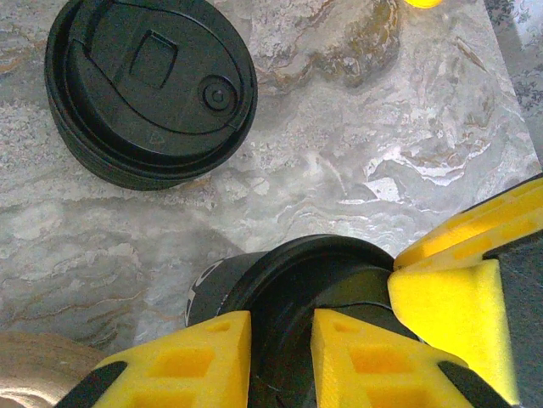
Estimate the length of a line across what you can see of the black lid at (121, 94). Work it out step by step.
Actual size ≈ 8.4 cm
Edges: (49, 94), (255, 94)
Size in the image = 255 - 49 = 206 px
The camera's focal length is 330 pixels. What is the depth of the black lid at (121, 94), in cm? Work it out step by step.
Depth = focal length × actual size / size in the image = 330 × 8.4 / 206 = 13.5 cm
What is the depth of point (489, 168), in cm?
33.6
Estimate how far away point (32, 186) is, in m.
0.168
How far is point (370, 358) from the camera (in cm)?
7.1
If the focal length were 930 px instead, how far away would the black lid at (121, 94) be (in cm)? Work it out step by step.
Depth = focal length × actual size / size in the image = 930 × 8.4 / 206 = 37.9 cm
